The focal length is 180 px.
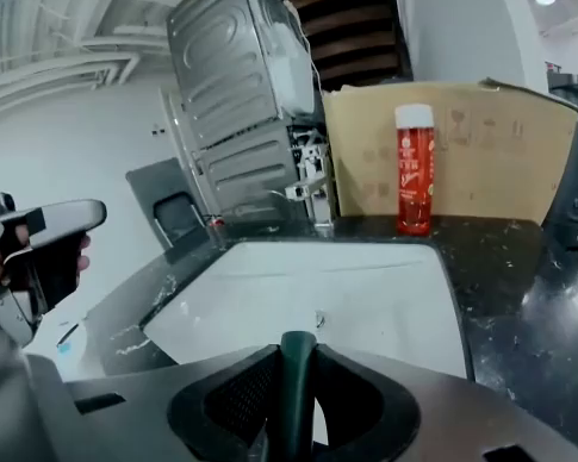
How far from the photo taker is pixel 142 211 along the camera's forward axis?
156.5 centimetres

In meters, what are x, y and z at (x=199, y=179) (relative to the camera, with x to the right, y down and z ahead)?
(-1.161, -0.689, 2.238)

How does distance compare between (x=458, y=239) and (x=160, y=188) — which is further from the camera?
(x=160, y=188)

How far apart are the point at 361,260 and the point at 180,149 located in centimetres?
251.7

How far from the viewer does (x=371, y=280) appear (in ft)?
0.65

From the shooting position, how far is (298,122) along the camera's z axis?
0.66 metres

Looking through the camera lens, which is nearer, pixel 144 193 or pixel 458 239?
pixel 458 239

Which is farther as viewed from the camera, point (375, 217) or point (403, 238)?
point (375, 217)

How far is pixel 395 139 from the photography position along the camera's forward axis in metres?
0.29

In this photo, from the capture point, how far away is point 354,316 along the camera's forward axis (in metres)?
0.17

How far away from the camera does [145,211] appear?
156.9cm

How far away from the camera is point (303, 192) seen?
0.926ft

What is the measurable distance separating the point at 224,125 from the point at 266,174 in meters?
0.29

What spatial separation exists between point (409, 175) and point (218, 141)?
31.22 inches

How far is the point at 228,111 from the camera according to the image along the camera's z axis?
0.68 metres

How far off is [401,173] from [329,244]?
0.566ft

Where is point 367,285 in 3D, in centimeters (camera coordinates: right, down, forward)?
(9.2, 6.3, 19.3)
